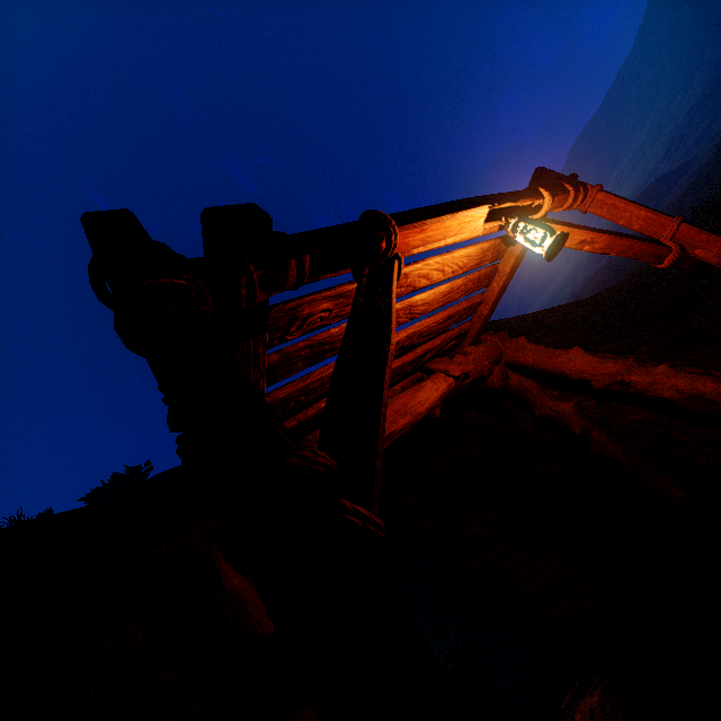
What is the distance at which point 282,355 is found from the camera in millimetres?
2615

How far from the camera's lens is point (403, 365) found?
430 centimetres

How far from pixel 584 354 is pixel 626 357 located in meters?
0.66

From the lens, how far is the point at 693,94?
51.6m

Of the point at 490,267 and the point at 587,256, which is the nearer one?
the point at 490,267

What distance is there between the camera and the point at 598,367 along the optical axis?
4.64 m

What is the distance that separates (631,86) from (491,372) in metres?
108

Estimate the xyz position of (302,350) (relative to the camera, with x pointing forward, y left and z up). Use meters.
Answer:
(2.74, 0.44, 0.07)

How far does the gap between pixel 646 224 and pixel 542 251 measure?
2.03 meters

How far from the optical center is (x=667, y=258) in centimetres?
380

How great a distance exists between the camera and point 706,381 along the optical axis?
3.94 metres

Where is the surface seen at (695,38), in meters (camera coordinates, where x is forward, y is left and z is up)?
(54.66, -50.81, 48.76)

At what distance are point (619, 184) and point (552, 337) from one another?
8883cm

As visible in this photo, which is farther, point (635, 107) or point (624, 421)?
point (635, 107)

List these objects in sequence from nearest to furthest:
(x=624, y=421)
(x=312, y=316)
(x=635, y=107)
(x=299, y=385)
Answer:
(x=312, y=316) < (x=299, y=385) < (x=624, y=421) < (x=635, y=107)

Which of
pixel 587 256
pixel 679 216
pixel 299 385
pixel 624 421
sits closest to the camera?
pixel 299 385

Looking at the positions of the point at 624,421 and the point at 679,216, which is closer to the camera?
the point at 679,216

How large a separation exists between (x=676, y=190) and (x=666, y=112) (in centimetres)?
4175

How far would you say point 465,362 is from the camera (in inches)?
197

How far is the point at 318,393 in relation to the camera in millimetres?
3312

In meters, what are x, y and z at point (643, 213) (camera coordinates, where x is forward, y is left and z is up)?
(3.88, -3.05, 1.58)

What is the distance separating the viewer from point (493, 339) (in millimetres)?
5461

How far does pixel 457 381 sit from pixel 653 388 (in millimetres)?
2222
